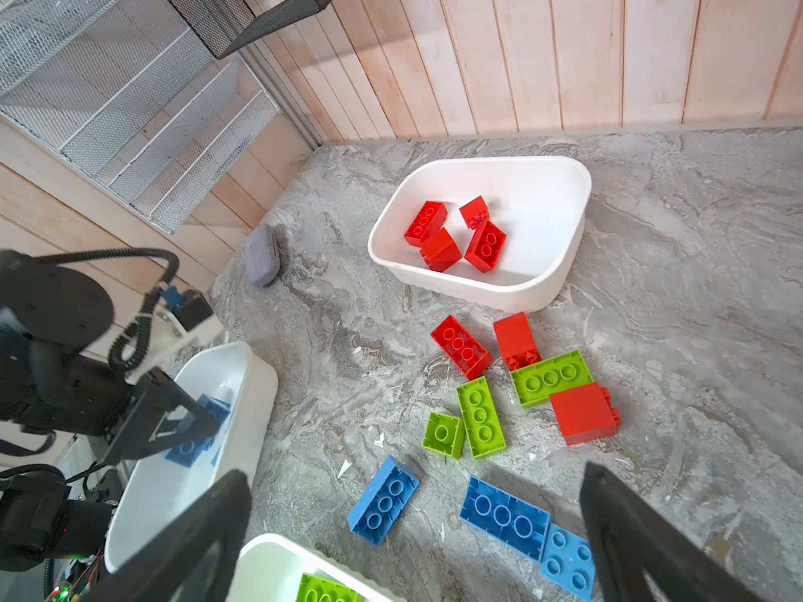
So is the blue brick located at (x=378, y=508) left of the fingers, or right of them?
left
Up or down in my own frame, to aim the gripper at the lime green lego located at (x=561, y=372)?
down
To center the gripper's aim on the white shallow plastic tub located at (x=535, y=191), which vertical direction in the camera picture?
up
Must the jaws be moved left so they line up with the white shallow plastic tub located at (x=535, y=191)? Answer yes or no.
no
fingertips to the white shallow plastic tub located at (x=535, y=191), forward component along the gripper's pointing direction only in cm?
around 34.4cm
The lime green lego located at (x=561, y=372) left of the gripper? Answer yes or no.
no
